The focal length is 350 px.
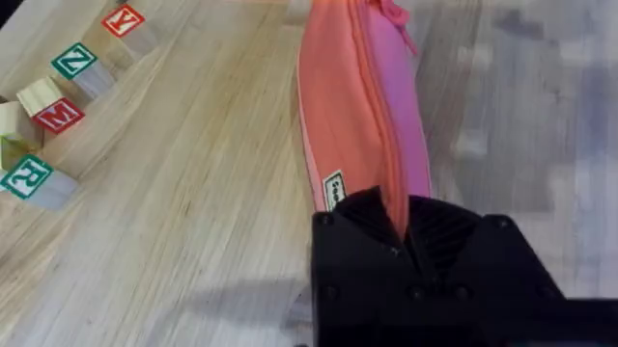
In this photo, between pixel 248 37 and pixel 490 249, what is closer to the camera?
pixel 490 249

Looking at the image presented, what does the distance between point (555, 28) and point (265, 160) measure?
302 mm

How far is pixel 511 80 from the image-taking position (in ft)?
1.03

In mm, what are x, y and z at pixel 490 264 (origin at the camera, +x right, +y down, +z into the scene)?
(67, 32, 129)

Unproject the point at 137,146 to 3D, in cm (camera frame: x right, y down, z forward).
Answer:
(-14.4, -2.7, 30.2)

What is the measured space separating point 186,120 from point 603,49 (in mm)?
383

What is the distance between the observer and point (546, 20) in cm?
33.8

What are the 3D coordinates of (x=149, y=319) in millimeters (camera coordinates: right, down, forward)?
(-111, 101, 249)

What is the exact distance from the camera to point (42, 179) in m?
0.26

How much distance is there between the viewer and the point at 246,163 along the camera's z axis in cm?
29.1

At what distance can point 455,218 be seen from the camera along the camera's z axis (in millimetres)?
160

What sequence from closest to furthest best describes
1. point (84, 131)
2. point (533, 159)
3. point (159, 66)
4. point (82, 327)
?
1. point (82, 327)
2. point (533, 159)
3. point (84, 131)
4. point (159, 66)

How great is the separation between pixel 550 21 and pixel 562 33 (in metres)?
0.02

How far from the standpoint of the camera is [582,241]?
0.26m

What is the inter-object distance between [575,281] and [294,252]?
0.656 feet

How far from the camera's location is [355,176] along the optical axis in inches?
8.06

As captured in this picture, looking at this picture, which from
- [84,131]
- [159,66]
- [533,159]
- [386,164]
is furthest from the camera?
[159,66]

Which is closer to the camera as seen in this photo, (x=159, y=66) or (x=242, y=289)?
(x=242, y=289)

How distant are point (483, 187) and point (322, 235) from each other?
0.18 meters

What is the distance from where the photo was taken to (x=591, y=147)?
11.28 inches

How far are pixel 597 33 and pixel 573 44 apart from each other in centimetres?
2.9

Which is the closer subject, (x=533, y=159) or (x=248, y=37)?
(x=533, y=159)

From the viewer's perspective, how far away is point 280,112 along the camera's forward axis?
12.17 inches
